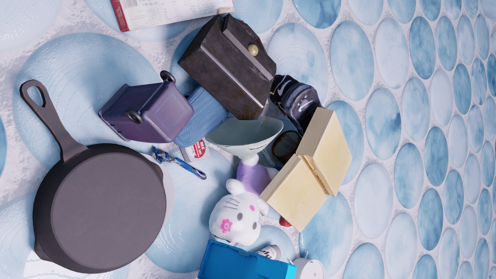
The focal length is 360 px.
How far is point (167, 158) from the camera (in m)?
0.734
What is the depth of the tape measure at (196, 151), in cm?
76.8
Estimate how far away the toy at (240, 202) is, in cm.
81.4
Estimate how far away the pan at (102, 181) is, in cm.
59.5
